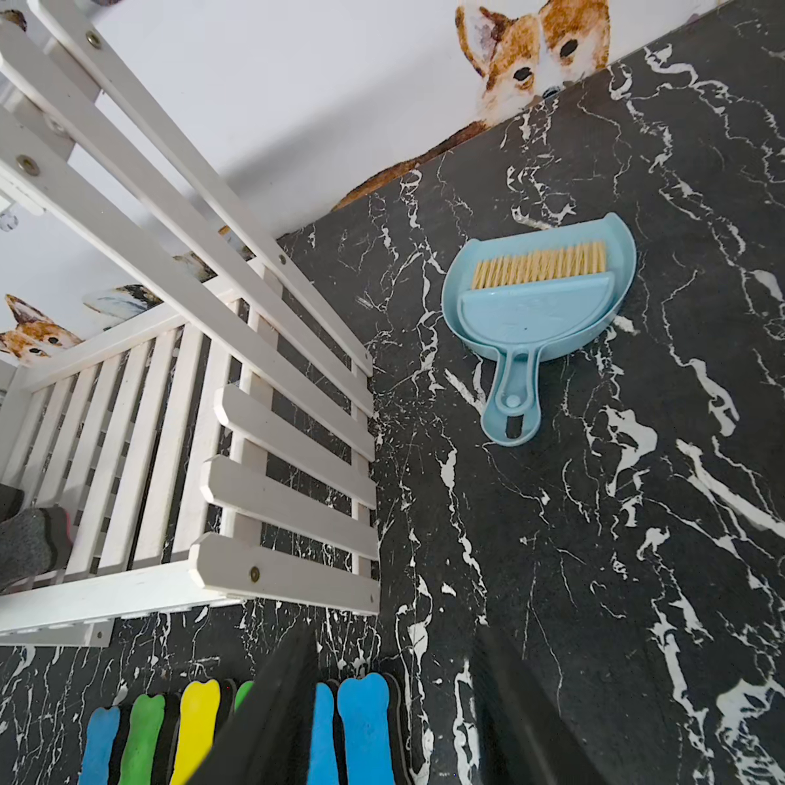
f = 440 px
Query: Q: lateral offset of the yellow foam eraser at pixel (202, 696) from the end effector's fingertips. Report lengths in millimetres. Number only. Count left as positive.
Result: 145
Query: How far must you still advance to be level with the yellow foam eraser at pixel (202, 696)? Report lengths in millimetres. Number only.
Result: 137
